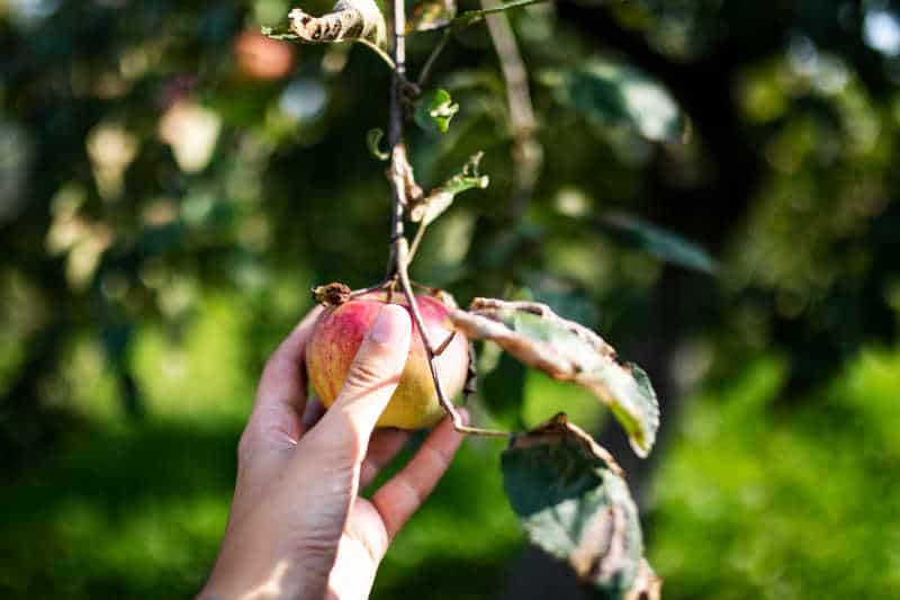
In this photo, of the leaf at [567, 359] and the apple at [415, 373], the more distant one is the apple.
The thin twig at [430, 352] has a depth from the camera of 0.560 meters.
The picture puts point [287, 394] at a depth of 0.736 meters.
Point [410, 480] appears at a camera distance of 0.746 meters.
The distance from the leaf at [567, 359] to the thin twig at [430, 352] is 0.063 meters.
